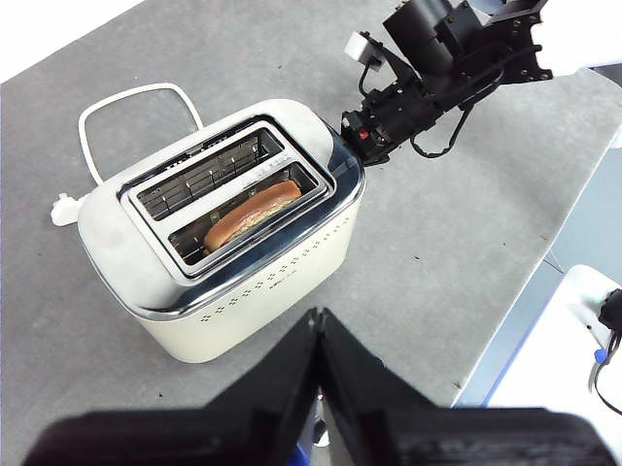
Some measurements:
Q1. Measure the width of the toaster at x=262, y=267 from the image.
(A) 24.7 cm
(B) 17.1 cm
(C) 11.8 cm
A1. A

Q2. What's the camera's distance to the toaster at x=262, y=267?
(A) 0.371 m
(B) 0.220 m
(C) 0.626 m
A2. A

